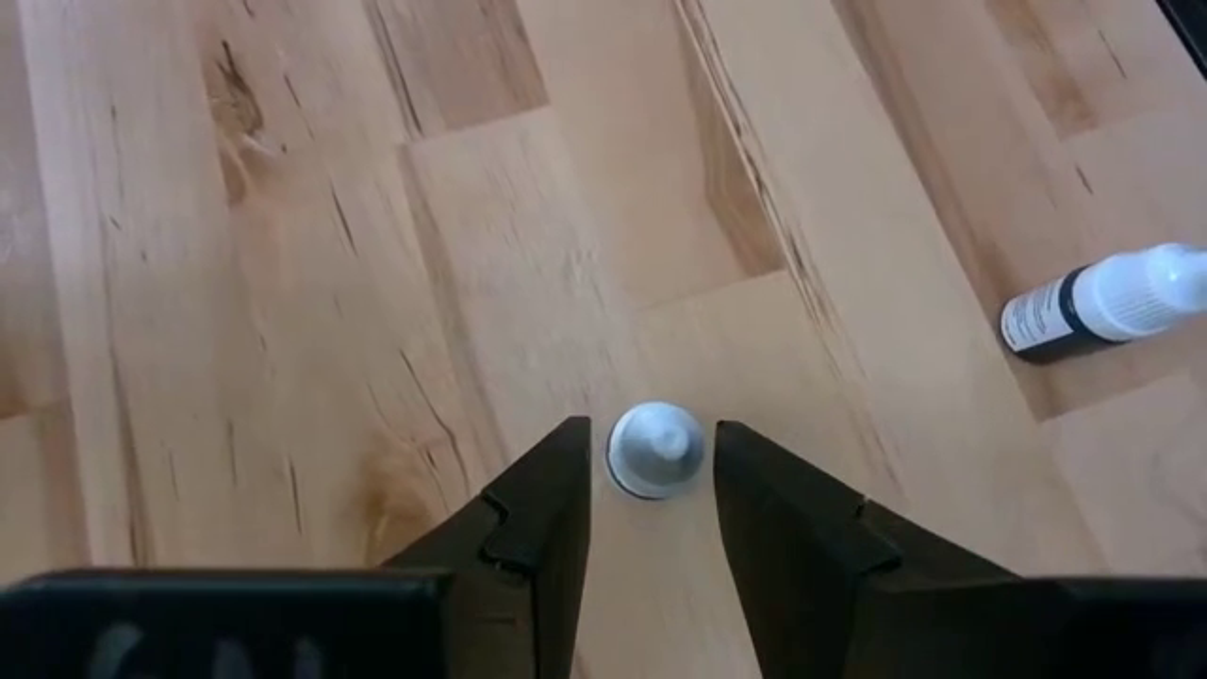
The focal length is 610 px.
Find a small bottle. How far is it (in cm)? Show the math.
Pixel: (1128, 295)
Endpoints: (1095, 264), (1118, 342)
Size in pixels = sqrt((1118 - 1095)**2 + (342 - 264)**2) = 81 px
Real size ~ 1.7 cm
Depth = focal length * real size / size in pixels = 610 * 1.7 / 81 = 12.8 cm
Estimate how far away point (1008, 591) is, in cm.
4.1
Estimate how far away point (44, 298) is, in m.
0.149
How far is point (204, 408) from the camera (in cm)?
14.4
